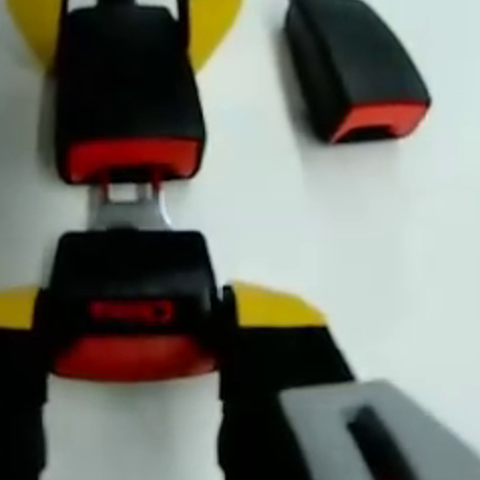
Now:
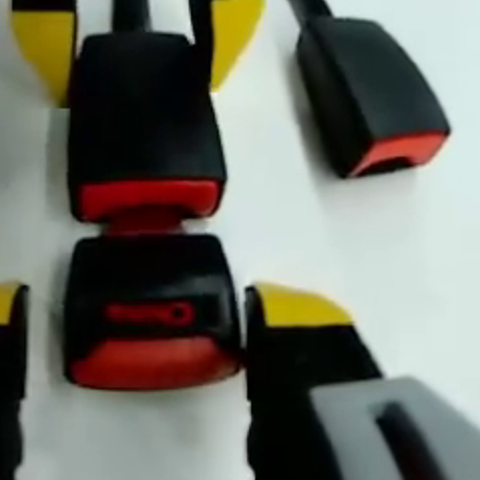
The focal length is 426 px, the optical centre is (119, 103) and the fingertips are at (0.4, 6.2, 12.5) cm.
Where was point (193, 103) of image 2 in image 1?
[176, 70]
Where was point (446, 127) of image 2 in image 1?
[427, 97]
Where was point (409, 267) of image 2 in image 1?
[388, 236]
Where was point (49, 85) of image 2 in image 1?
[39, 56]
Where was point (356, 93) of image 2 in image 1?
[338, 61]
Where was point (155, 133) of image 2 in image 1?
[138, 97]
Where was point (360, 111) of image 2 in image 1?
[340, 78]
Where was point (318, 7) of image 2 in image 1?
out of view
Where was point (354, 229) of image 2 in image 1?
[334, 196]
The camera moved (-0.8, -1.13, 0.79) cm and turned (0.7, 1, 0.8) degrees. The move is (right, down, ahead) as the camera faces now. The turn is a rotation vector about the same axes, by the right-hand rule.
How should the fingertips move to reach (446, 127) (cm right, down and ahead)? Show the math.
Match in image 1: (427, 97)
Lens distortion: too large to triangulate
Estimated depth ≈ 13.3 cm
Right of the camera ≈ 13.1 cm
Down from the camera ≈ 1.0 cm
Offset = (right, down, depth) − fingertips = (13.1, 1.0, 13.3) − (0.4, 6.2, 12.5) = (12.7, -5.2, 0.8) cm
Would closing now pinch that exact spot? no
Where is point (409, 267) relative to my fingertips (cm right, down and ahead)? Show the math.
Match in image 1: (388, 236)
Lens distortion: too large to triangulate
Estimated depth ≈ 13.1 cm
Right of the camera ≈ 11.5 cm
Down from the camera ≈ 6.5 cm
Offset = (right, down, depth) − fingertips = (11.5, 6.5, 13.1) − (0.4, 6.2, 12.5) = (11.1, 0.3, 0.6) cm
Would closing now pinch that exact spot? no
